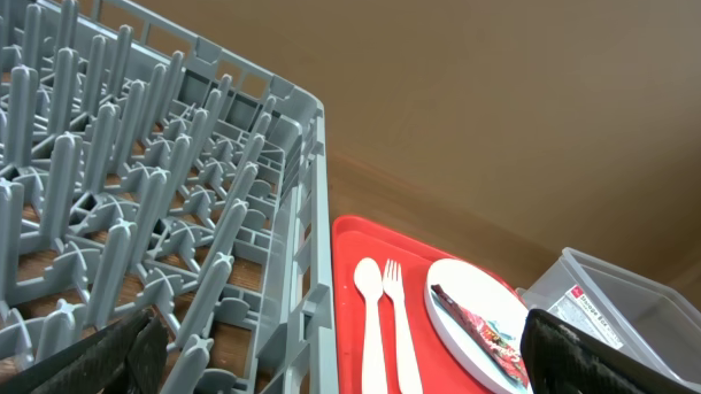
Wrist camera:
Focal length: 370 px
Seen from the camera, the surface at (434,202) lies at a depth of 67.3 cm.
The surface at (415,287) has a depth from the camera of 42.9 cm.
For the surface at (47,161) versus the surface at (137,223), closer to the camera is the surface at (137,223).
Measured from the camera, the surface at (31,202) is 25.2 cm away.
The depth of the surface at (348,63) is 55.8 cm.
